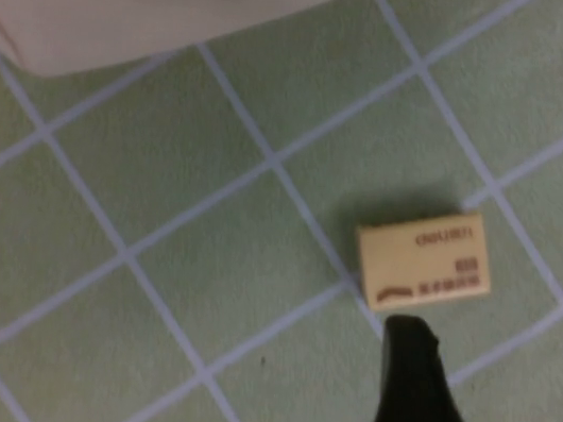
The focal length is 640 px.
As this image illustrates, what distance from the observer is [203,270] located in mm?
195

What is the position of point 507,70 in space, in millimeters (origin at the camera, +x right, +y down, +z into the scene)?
(68, -42, 192)

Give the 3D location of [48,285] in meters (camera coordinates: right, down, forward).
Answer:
(-0.070, 0.022, 0.195)

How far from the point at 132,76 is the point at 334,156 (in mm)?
65

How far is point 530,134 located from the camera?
0.193 m

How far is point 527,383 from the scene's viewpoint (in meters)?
0.199

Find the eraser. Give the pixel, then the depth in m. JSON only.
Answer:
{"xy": [422, 260], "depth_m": 0.187}

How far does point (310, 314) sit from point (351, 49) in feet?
0.265

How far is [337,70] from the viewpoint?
0.192 m

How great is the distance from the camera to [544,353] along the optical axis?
7.80 inches

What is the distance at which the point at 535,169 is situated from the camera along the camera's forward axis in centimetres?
19.4

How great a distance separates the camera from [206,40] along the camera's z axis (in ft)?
0.621

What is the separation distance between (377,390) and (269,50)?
10.8cm

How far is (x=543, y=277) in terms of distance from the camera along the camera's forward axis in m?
0.196

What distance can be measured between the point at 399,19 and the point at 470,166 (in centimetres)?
4.9
